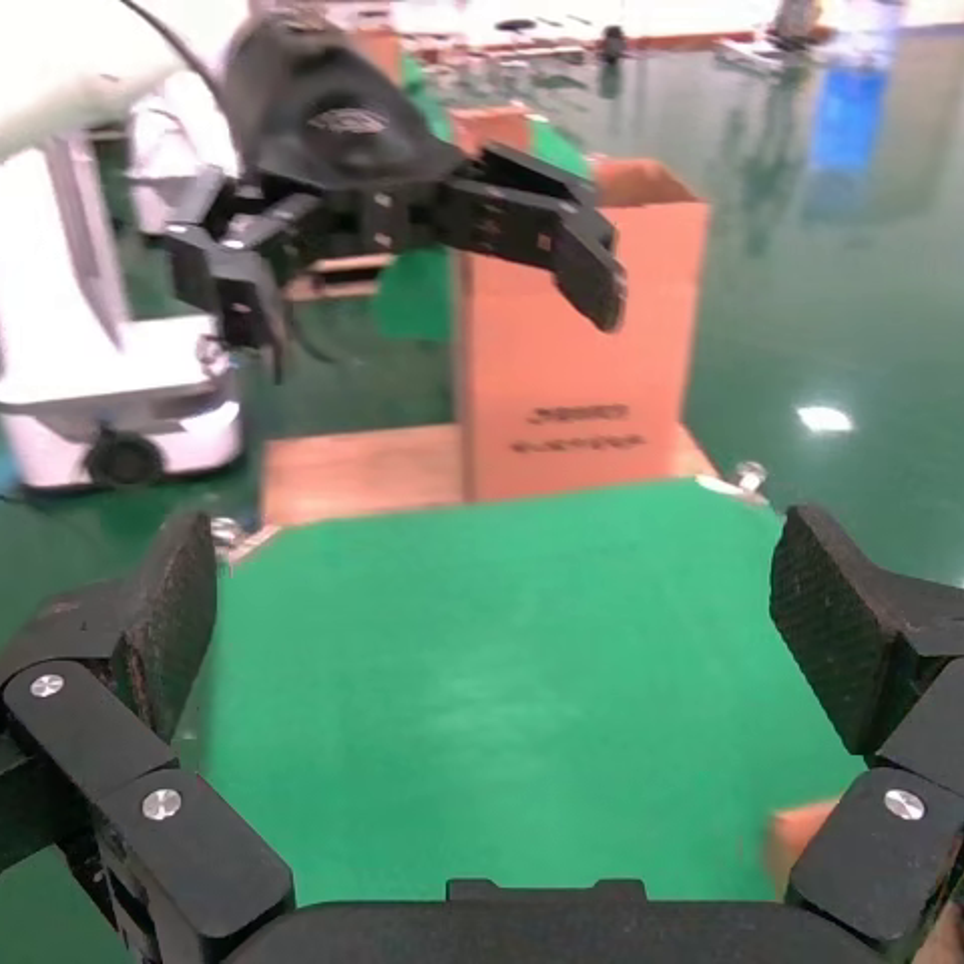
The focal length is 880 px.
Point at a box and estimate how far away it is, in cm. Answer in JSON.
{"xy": [571, 392], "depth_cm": 157.6}
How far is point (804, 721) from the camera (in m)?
0.712
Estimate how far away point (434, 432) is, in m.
2.323
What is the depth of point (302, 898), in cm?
60.4
